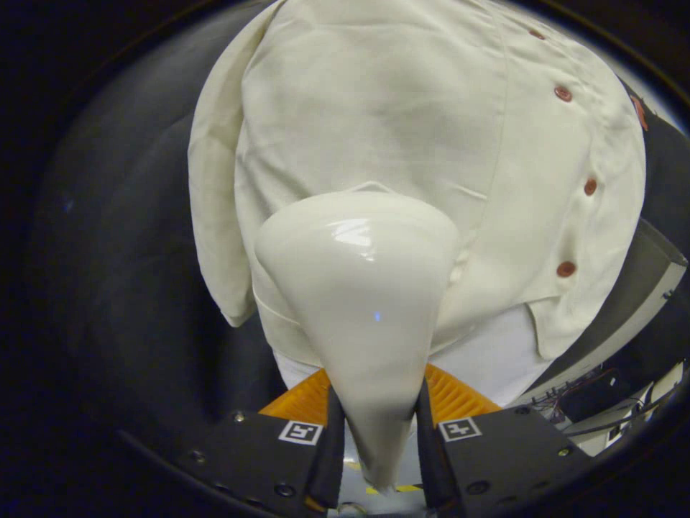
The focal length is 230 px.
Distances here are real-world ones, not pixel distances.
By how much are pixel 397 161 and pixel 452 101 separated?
0.05 meters

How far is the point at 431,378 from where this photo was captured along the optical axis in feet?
0.36

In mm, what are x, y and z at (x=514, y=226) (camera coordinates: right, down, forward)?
(95, -23, 105)

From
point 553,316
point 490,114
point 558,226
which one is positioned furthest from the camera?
point 553,316

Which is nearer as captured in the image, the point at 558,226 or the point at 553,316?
the point at 558,226

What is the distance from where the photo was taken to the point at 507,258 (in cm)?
11.5

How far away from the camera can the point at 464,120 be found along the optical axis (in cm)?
8.2

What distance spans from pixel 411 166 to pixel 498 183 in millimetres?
49

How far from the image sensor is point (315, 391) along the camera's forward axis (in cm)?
10.6

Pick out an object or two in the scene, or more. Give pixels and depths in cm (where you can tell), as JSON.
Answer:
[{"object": "cream shirt", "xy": [385, 116], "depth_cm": 9.0}, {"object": "cream garment steamer", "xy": [363, 288]}, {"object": "grey-and-white slanted panel", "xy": [636, 301]}]

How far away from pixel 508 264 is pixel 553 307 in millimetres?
87

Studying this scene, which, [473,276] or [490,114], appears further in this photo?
[473,276]

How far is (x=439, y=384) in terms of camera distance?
10.2 cm

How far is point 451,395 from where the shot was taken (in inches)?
3.50

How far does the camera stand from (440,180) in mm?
104

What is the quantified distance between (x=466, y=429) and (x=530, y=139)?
0.16 metres

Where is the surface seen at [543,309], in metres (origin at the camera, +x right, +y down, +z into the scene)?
(0.159, 0.047, 0.133)

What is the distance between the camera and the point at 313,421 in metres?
0.08
